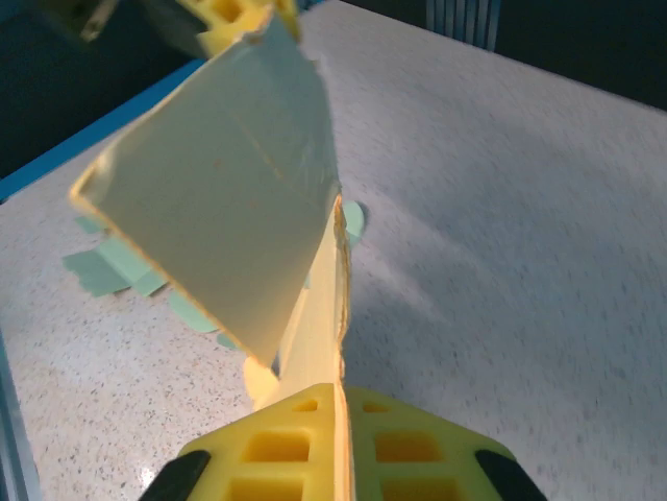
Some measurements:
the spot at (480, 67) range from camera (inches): 21.5
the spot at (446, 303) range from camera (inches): 14.5
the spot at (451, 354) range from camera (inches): 13.4
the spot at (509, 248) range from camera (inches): 15.1
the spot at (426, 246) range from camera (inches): 16.0
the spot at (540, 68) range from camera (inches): 20.3
